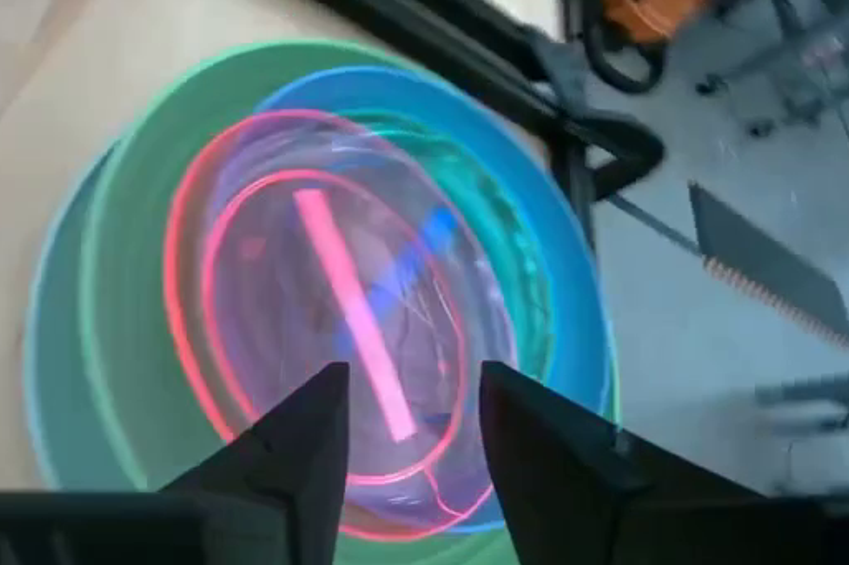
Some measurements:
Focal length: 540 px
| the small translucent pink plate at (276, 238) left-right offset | 4 cm left |
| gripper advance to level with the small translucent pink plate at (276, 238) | 8 cm |
